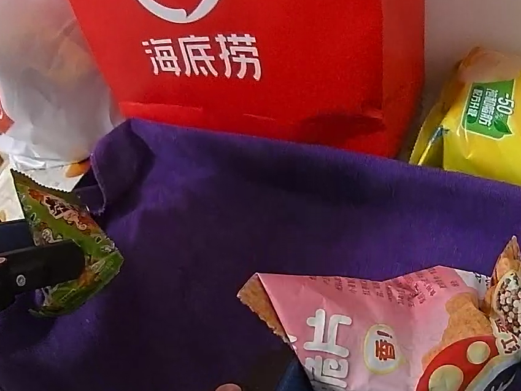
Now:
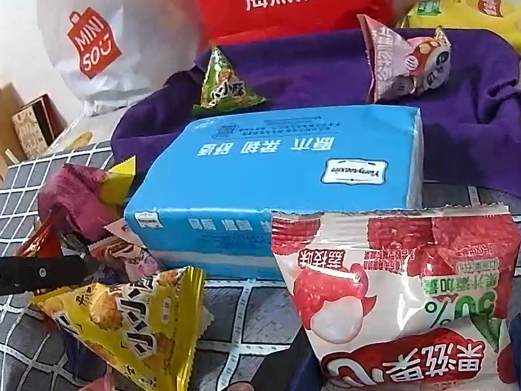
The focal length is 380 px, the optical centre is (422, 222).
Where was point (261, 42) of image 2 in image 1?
[181, 132]
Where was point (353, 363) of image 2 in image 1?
out of view
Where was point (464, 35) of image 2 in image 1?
out of view
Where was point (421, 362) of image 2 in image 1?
out of view
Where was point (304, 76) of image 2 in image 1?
[236, 237]
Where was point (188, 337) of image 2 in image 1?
out of view
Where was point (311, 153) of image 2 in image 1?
out of view
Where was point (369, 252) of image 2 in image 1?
out of view
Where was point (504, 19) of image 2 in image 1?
out of view
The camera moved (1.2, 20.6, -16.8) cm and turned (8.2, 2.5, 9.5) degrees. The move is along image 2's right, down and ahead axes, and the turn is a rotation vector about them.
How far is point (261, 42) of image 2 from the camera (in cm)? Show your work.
Same point in image 1: (181, 132)
Lens distortion: too large to triangulate
Estimated depth ≈ 37.7 cm
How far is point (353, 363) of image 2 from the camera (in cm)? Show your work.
Same point in image 1: out of view, so can't triangulate
Estimated depth ≈ 9.0 cm
